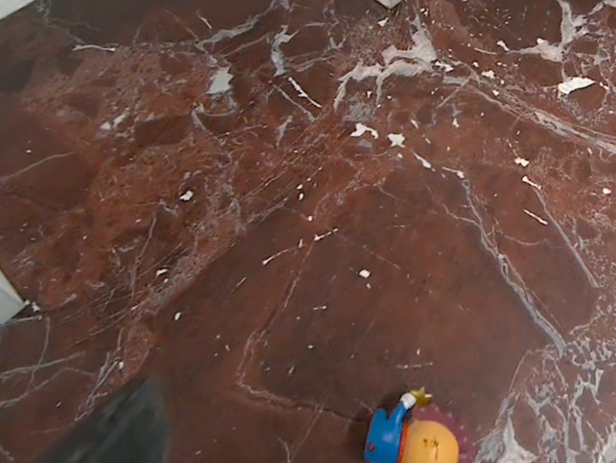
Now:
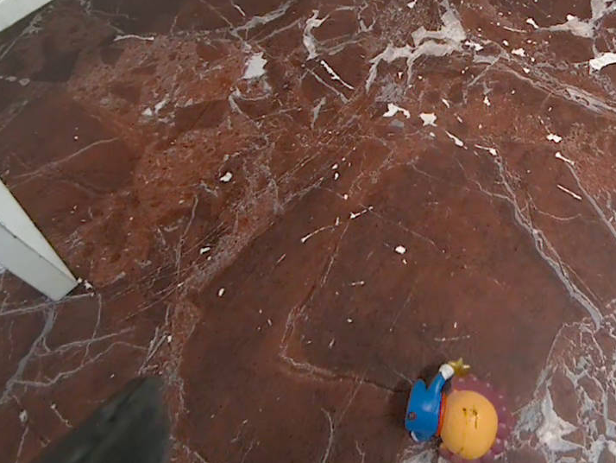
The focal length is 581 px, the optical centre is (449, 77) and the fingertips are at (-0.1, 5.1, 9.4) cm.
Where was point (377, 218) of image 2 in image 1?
[342, 241]
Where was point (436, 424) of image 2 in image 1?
[396, 455]
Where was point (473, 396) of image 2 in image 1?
[434, 426]
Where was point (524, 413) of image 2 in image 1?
[485, 443]
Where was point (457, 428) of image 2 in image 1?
[417, 460]
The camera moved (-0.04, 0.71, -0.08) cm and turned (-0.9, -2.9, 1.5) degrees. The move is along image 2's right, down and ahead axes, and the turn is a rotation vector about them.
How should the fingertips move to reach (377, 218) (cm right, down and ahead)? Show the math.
In image 1: (342, 241)
Lens distortion: small, but non-square pixels can throw off triangulation
Depth ≈ 33.8 cm
Right of the camera ≈ -4.2 cm
Down from the camera ≈ 7.7 cm
Offset = (right, down, depth) − fingertips = (-4.2, 7.7, 33.8) − (-0.1, 5.1, 9.4) = (-4.1, 2.6, 24.4) cm
If I closed now, would that point be between the fingertips? no
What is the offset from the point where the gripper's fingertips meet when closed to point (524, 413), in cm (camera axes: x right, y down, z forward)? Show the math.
In image 1: (485, 443)
Lens distortion: small, but non-square pixels can throw off triangulation
Depth ≈ 28.5 cm
Right of the camera ≈ 3.7 cm
Down from the camera ≈ 15.4 cm
Offset = (right, down, depth) − fingertips = (3.7, 15.4, 28.5) − (-0.1, 5.1, 9.4) = (3.8, 10.3, 19.1) cm
If I closed now, would that point be between the fingertips? no
